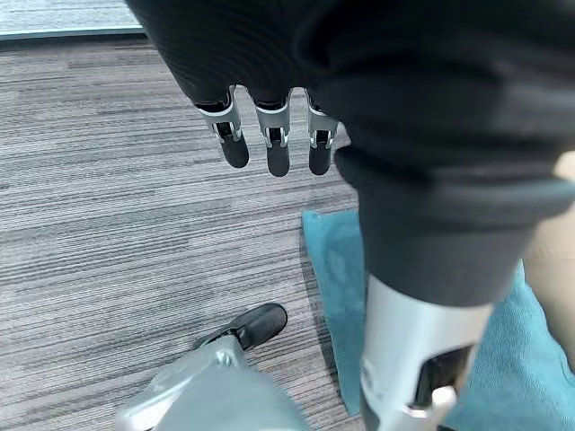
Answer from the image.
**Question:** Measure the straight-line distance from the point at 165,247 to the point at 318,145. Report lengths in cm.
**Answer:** My estimate is 47 centimeters.

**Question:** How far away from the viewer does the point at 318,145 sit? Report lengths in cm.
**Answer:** Roughly 17 centimeters.

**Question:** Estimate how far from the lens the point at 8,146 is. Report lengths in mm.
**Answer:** Approximately 532 millimeters.

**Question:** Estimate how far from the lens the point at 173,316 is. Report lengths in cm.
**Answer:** 53 centimeters.

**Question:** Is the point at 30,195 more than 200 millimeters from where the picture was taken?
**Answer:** Yes.

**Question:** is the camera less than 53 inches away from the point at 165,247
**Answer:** Yes.

